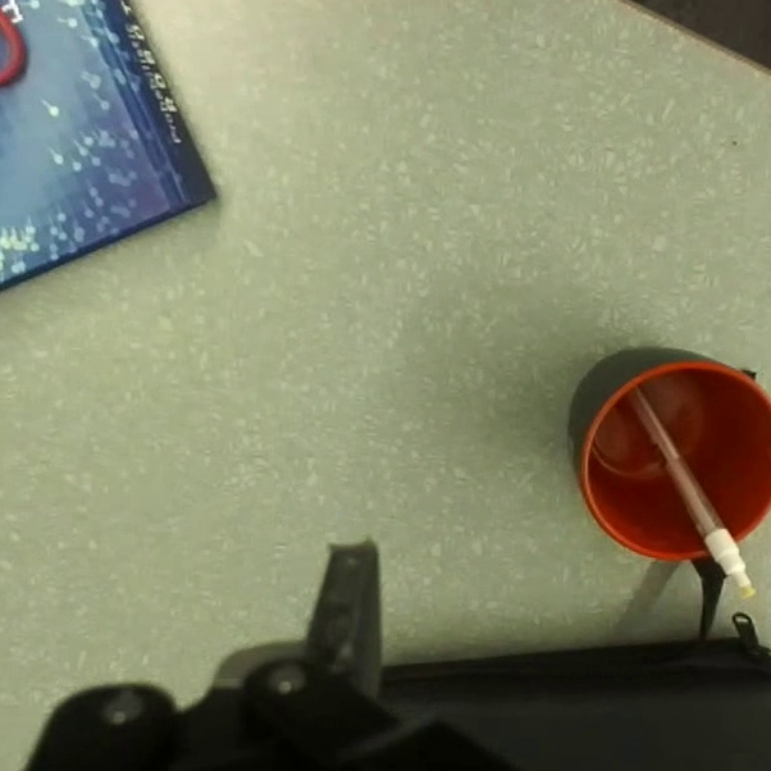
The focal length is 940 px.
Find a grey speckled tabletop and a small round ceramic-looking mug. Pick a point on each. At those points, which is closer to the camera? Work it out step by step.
Grey speckled tabletop: at (348, 386), depth ≈ 47.0 cm
Small round ceramic-looking mug: at (752, 450), depth ≈ 41.9 cm
Comparison: 41.9 < 47.0
Answer: small round ceramic-looking mug
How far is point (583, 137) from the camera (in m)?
0.44
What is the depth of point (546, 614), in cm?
50.8
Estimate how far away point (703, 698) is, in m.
0.47
